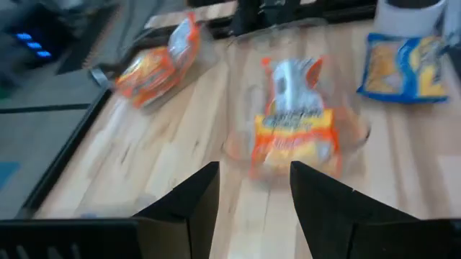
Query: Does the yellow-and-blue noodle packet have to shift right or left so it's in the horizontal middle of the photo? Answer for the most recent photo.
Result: left
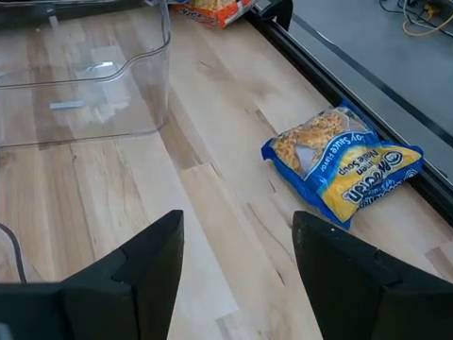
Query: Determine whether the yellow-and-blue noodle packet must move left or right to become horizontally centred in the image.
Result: left
